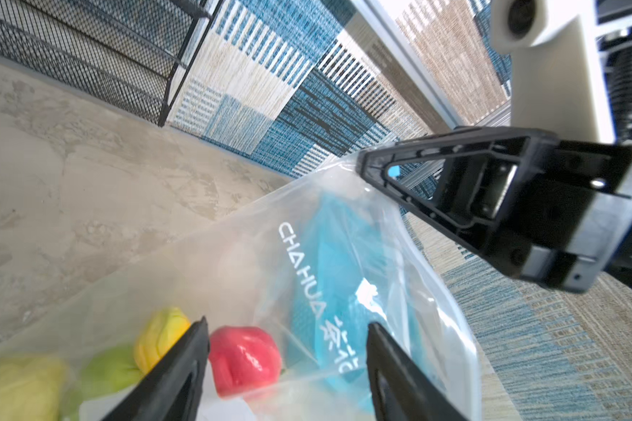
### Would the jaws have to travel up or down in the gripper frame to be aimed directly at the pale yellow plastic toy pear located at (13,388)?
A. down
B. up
A

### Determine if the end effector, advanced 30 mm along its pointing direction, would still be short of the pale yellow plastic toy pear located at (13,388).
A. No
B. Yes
B

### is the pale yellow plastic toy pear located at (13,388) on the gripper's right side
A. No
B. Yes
A

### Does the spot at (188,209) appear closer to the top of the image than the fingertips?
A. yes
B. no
A

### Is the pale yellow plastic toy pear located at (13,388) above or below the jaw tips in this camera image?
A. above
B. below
B

